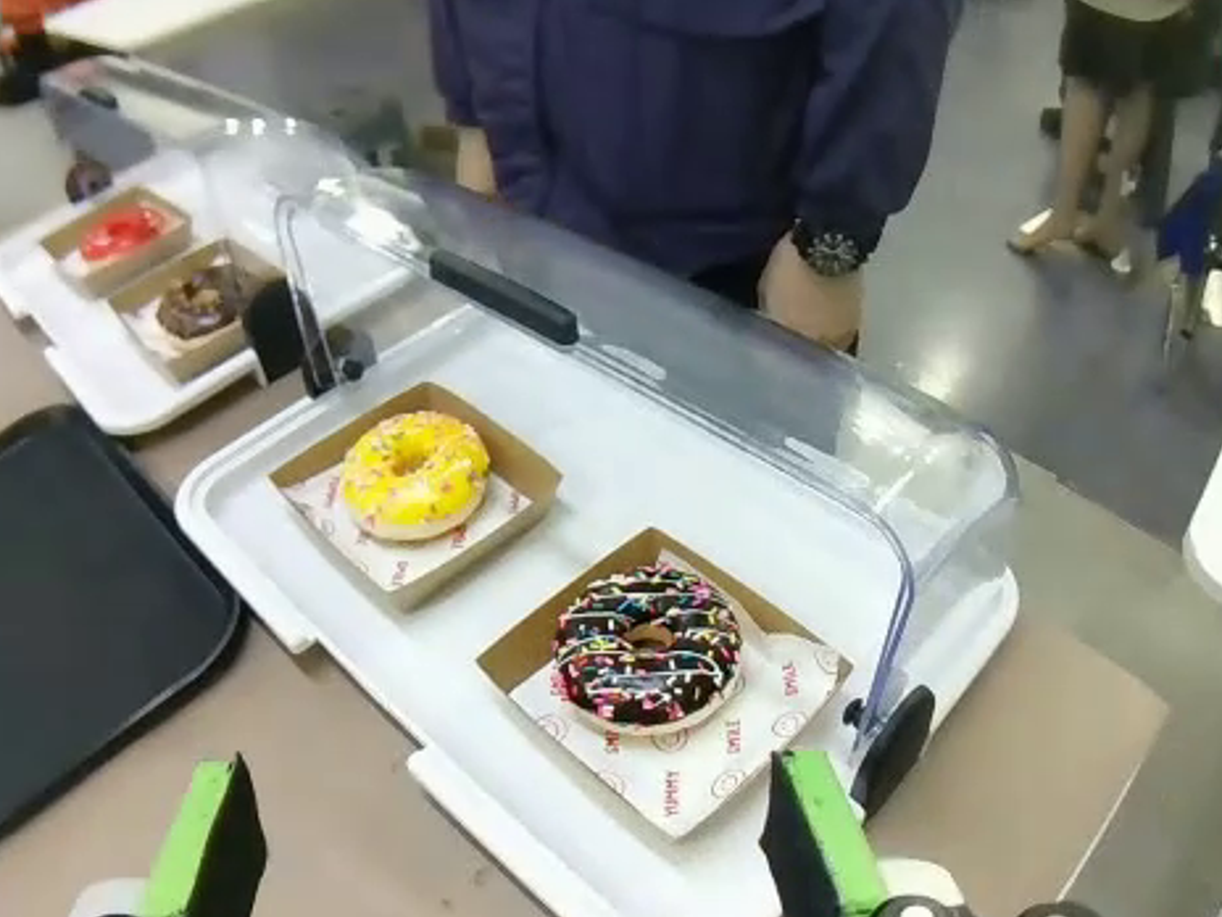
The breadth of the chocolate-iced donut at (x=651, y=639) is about 9.3 centimeters.
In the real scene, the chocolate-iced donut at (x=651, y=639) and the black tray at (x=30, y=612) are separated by 40.8 centimeters, point to point.
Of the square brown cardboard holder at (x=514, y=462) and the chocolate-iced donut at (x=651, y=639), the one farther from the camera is the square brown cardboard holder.
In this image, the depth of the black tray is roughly 55.5 centimeters.
